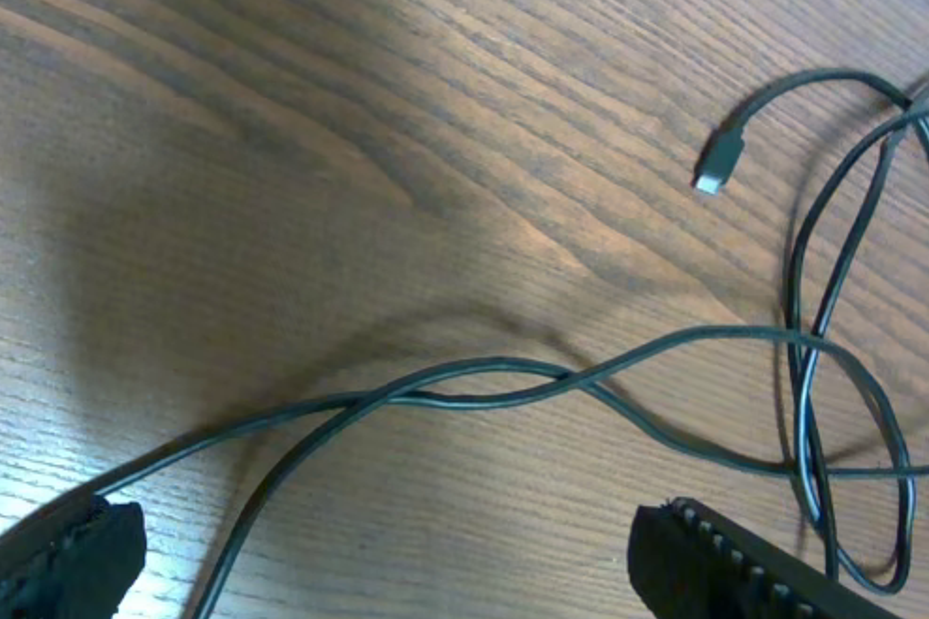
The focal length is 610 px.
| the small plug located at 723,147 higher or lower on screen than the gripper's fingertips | Higher |
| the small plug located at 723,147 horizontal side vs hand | Right |
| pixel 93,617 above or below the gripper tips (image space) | Below |
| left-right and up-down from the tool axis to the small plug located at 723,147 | Right: 5.5in, up: 0.9in |
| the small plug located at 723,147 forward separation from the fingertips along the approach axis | 7.4in |
